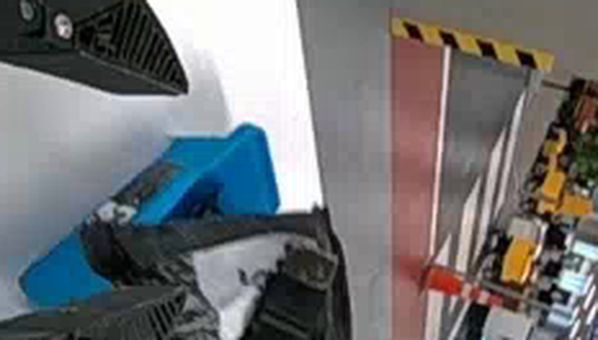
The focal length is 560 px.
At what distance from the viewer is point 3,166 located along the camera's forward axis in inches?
15.40

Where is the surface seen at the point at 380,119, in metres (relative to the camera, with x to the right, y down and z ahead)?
(0.457, -0.278, 3.079)

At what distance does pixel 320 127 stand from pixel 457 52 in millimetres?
1905

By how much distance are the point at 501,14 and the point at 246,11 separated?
211.1 cm

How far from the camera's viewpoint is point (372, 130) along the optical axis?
9.931ft

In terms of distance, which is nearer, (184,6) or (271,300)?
(271,300)

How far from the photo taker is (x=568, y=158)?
10146 mm

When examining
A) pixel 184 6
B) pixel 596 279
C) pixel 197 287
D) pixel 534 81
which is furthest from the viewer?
pixel 596 279

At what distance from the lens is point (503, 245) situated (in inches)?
344.32

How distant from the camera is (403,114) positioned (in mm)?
3388

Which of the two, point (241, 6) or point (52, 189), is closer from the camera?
point (52, 189)

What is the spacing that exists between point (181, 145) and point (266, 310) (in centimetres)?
20.7

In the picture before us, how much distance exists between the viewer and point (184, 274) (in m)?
0.35

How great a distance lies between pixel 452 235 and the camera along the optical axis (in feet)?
18.90

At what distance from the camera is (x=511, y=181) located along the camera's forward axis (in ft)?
27.80

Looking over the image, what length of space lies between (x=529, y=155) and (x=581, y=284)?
2629 millimetres

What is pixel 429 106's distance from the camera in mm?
3779

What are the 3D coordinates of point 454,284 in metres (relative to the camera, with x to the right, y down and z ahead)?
(1.448, 1.065, 5.003)

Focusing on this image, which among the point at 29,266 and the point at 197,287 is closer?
the point at 197,287

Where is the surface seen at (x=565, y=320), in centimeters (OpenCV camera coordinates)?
(471.6, 267.4, 925.9)

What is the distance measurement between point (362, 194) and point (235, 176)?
271.4cm

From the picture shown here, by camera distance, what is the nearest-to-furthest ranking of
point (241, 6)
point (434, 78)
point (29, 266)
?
point (29, 266), point (241, 6), point (434, 78)

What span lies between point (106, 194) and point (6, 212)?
8.2cm
